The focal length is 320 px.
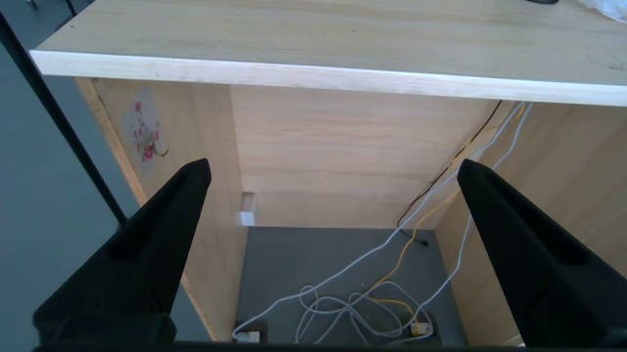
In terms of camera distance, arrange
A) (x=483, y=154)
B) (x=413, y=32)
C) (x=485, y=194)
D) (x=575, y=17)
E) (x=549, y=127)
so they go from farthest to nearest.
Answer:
(x=483, y=154) → (x=549, y=127) → (x=575, y=17) → (x=413, y=32) → (x=485, y=194)

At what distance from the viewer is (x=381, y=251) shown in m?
1.183

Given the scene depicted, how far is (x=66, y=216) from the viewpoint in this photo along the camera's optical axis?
115.1 centimetres

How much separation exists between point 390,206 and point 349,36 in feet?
3.112

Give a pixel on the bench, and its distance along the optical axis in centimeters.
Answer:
(294, 64), 21.3 centimeters

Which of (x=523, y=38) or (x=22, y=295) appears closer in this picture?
(x=523, y=38)

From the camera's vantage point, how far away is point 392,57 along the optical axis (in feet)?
0.763

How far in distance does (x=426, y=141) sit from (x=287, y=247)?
0.594 meters

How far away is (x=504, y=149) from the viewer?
870 mm

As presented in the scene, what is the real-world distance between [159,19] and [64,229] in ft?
3.907

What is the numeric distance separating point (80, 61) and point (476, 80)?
10.28 inches

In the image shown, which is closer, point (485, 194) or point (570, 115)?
point (485, 194)

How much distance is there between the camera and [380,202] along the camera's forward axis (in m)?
1.131

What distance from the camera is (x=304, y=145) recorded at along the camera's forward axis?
931 millimetres

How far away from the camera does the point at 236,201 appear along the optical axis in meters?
0.952

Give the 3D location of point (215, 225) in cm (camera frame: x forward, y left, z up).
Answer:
(68.9, 21.0, -9.1)

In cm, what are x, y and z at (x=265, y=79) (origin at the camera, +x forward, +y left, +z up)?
(21.7, 3.3, 6.8)

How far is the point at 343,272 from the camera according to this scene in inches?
44.54
